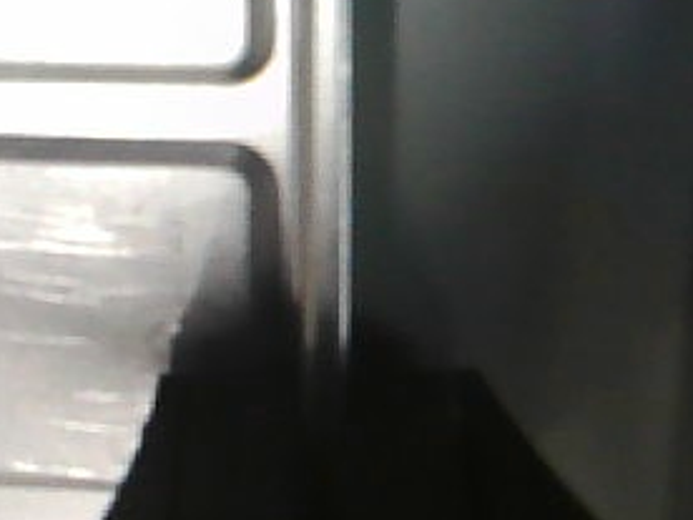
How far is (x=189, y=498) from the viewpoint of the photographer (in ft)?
0.320

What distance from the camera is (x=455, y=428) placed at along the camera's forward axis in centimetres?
10.5

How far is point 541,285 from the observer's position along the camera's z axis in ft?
0.405

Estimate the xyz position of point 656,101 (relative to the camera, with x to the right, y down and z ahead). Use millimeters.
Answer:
(29, -15, 115)

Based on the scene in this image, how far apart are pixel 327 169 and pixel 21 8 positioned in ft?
0.104

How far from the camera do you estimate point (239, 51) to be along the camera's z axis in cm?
11.0

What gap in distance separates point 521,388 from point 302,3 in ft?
0.152

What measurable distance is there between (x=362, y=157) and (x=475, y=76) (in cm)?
1.3

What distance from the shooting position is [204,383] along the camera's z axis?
4.65 inches

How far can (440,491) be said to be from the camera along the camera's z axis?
98mm

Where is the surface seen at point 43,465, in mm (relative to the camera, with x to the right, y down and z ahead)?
(-31, 21, 131)

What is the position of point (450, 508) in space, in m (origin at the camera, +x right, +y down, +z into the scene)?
(0.008, 0.018, 0.096)

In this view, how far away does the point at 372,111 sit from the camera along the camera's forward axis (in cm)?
11.7

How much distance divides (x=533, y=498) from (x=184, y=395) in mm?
35

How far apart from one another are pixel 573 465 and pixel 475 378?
2.4cm

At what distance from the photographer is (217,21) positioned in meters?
0.109

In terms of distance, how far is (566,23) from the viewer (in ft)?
0.369

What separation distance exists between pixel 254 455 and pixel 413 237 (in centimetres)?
2.9
